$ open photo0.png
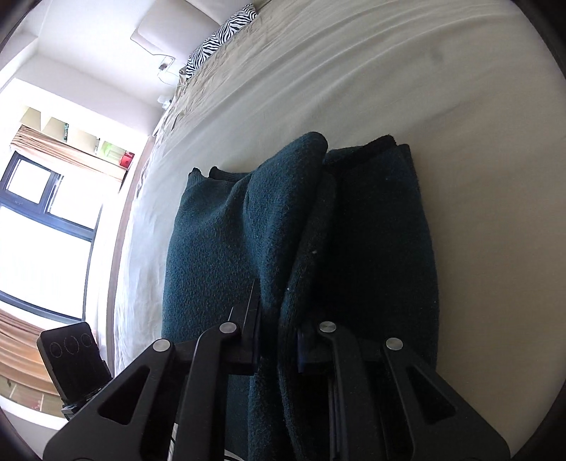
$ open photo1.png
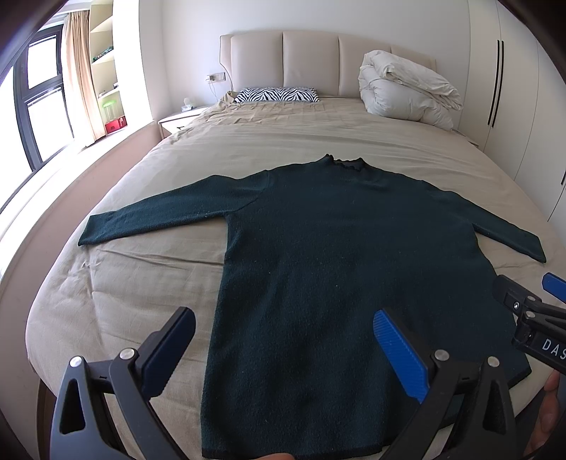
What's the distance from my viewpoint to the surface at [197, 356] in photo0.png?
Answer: 61 mm.
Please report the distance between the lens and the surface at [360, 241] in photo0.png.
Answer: 130 mm.
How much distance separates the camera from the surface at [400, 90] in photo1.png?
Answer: 869 mm.
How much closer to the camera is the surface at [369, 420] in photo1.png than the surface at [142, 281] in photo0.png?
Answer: 281 mm.
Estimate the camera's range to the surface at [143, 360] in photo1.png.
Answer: 62 mm.
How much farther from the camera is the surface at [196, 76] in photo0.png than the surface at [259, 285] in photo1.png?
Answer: 621 mm.
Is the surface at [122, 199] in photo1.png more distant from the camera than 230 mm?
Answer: Yes.
